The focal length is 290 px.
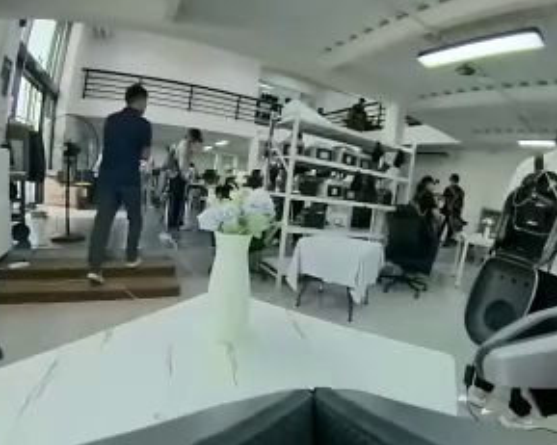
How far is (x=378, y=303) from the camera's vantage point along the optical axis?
288.1 centimetres

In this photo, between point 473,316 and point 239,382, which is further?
point 473,316

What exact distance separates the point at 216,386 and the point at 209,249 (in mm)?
3665

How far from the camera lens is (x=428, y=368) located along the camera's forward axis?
1.697ft

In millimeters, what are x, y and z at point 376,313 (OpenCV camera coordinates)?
(955, 883, 2629)

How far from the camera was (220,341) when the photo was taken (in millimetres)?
593

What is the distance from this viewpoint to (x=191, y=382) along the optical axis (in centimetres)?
44.9

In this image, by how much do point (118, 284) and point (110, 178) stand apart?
97.1cm

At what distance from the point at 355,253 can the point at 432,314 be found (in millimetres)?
1206

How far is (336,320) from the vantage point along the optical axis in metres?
2.390

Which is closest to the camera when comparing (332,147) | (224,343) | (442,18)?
(224,343)

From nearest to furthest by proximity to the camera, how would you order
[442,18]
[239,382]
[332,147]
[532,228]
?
[239,382]
[532,228]
[442,18]
[332,147]

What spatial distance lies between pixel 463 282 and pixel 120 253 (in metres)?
4.697

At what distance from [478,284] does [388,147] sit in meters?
3.096

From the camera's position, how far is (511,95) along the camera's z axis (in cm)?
318.7

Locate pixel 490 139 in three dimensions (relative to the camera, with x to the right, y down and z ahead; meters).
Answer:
(3.707, -1.573, 4.320)

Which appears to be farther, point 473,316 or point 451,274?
point 451,274

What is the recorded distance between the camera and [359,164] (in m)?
3.688

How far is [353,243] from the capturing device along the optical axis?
98.87 inches

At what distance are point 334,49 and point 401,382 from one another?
3.910 metres

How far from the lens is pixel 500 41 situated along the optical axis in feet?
5.734

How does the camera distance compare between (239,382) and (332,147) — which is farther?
(332,147)

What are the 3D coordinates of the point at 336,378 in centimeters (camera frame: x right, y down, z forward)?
(10.5, 29.4, 48.9)
